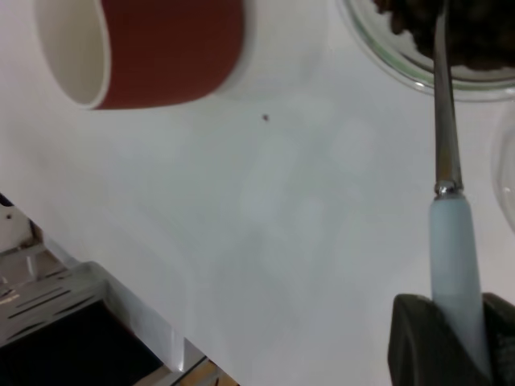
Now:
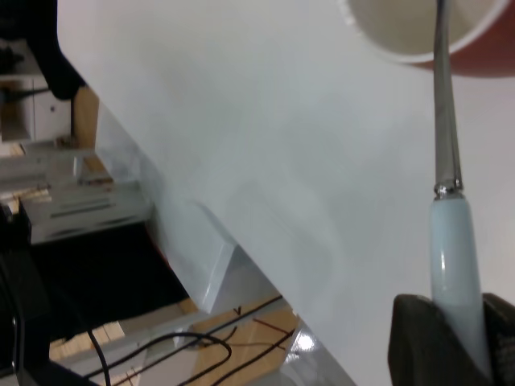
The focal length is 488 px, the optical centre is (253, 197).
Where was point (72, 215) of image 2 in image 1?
[29, 312]
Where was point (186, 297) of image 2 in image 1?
[161, 364]
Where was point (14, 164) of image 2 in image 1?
out of view
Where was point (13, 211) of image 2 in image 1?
out of view
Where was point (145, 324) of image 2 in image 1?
out of view
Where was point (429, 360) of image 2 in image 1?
on the gripper
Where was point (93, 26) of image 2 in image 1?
out of view
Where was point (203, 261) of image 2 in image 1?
[162, 321]
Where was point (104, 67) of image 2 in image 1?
out of view
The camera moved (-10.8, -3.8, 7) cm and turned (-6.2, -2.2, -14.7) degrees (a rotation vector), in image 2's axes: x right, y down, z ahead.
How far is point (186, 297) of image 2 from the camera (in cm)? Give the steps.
Same point in image 1: (161, 364)
Lens distortion: small
Corrected for the turn = (161, 364) rotated by (6.2, 2.2, 14.7) degrees = (151, 281)
Shift in x = 151 - 186 = -35 px
Pixels from centre = 151 - 253 = -102 px
Depth = (focal length · move right - pixels from centre · move ahead) / shift = (488 · (-10.8) - (-102) · 7) / (-35) = (-5270.4 - (-714)) / (-35) = -4556.4 / (-35) = 130.2 cm
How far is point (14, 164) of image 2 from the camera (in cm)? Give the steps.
Same point in image 1: out of view, so can't triangulate
Estimated depth ≈ 153.9 cm
